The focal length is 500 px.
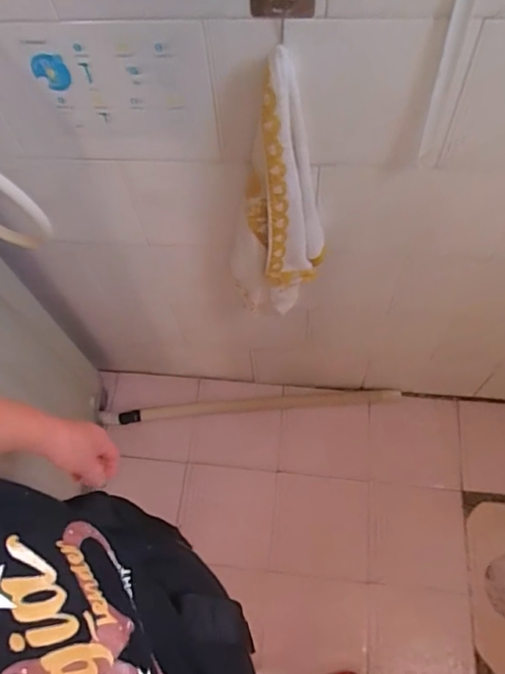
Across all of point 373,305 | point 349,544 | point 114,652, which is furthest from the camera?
point 349,544

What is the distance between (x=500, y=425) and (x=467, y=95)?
101.7 centimetres

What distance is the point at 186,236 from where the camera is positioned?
89.1 centimetres

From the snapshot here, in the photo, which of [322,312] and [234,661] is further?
[322,312]

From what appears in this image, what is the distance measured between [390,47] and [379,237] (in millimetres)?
289

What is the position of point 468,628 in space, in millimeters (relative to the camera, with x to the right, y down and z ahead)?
(503, 677, 1161)

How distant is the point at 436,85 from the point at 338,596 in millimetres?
1095

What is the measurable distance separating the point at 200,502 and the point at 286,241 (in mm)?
799

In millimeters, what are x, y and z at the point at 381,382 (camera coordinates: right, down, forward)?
(348, 124, 1350)

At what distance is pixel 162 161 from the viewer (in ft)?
2.425

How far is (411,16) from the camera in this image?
1.755ft

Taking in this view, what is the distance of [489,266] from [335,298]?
287 millimetres

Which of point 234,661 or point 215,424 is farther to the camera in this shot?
point 215,424

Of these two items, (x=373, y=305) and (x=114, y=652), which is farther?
(x=373, y=305)

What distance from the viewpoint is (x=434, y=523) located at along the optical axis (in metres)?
1.276

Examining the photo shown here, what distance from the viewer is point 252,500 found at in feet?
4.238

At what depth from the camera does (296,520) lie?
126.9 cm

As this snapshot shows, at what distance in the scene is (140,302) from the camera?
113.1 centimetres

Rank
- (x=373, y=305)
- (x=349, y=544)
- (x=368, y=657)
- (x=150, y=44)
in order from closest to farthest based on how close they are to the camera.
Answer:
(x=150, y=44) < (x=373, y=305) < (x=368, y=657) < (x=349, y=544)

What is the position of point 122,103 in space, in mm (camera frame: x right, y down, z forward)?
(-172, -310, 662)

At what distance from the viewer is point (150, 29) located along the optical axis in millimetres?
571

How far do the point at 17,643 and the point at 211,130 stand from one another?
2.089 feet

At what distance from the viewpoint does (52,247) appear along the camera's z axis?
0.968m
